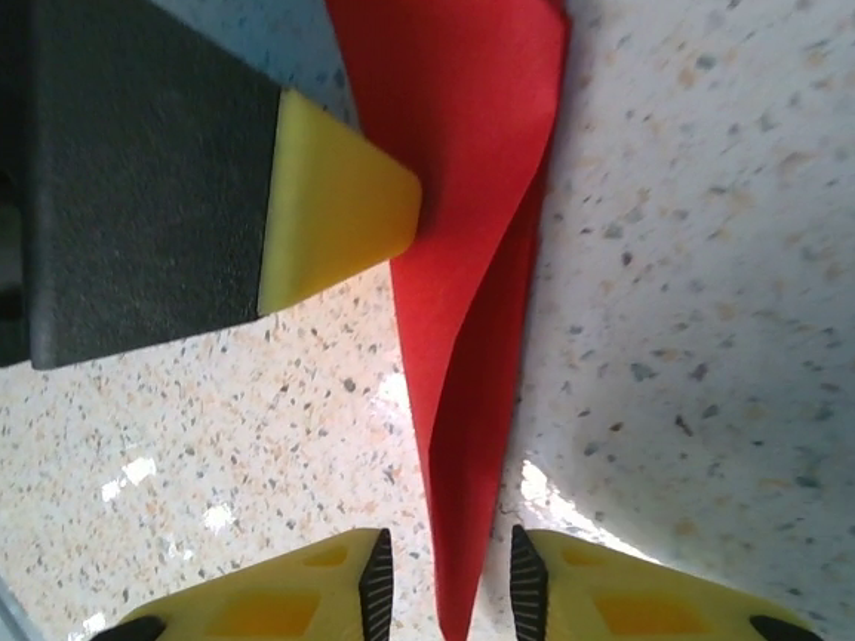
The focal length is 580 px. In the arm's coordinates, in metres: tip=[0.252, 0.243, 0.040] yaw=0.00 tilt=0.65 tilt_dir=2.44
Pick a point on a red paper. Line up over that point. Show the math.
Red paper: at (452, 61)
Where the gripper would land: (531, 498)
Offset right in the image ≈ -0.016 m
Offset up in the image ≈ 0.091 m
Image right, in the arm's axes = (cos(yaw), sin(yaw)) = (cos(0.00), sin(0.00)) = (1.000, 0.000)
Image up, in the arm's axes = (-sin(yaw), cos(yaw)) = (0.000, 1.000)
Move = offset right * image right + offset up * image up = -0.016 * (1.000, 0.000) + 0.091 * (0.000, 1.000) = (-0.016, 0.091) m
New position = tip + move = (0.252, 0.243) + (-0.016, 0.091) = (0.236, 0.334) m
Length of the move = sqrt((-0.016)^2 + 0.091^2) = 0.092 m
Already lined up (within 0.02 m)? 0.092 >= 0.02, so no
